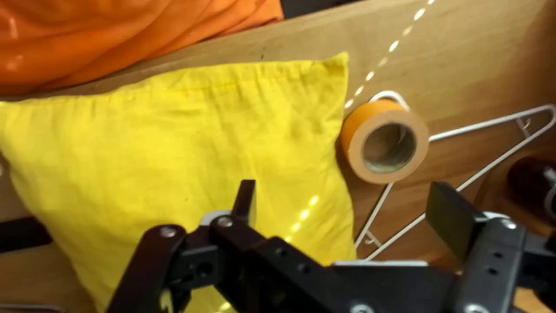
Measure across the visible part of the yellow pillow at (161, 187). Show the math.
Physical size ≈ 37.5 cm
Endpoints: (30, 211), (335, 156)
Size in the image = √((335 − 30)² + (211 − 156)²) = 310 px
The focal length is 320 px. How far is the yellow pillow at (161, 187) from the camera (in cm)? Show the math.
Depth = focal length × physical size / size in the image = 320 × 37.5 / 310 = 38.7 cm
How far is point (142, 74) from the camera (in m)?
0.424
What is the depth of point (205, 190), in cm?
39.4
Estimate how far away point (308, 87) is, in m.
0.429
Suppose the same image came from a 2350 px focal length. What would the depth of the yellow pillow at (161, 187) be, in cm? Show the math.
Depth = focal length × physical size / size in the image = 2350 × 37.5 / 310 = 284.3 cm
